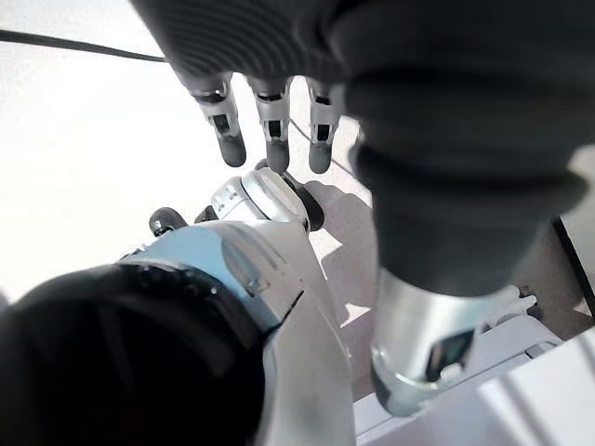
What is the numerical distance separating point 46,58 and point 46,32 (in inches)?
1.93

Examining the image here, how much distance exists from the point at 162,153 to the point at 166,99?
0.362 ft

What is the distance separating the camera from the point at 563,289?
634mm

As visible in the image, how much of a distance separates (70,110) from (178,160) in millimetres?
250

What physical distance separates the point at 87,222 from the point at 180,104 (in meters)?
0.36

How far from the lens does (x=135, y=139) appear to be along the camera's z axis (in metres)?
0.64

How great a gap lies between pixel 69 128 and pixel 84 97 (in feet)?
0.26

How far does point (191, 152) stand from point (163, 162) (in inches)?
2.75

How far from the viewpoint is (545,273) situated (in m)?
0.64

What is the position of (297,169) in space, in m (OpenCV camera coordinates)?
(0.013, -0.172, 0.647)

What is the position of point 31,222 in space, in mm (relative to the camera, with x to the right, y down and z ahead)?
(-628, -54, 700)

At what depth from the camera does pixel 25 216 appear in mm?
698

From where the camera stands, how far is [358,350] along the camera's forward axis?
0.73m

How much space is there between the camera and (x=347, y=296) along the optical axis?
70.8 cm

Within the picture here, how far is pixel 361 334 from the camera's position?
72.3 cm

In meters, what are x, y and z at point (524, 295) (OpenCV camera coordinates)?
(0.504, 0.111, 0.625)

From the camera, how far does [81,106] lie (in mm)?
627

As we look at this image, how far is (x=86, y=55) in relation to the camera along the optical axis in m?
0.60
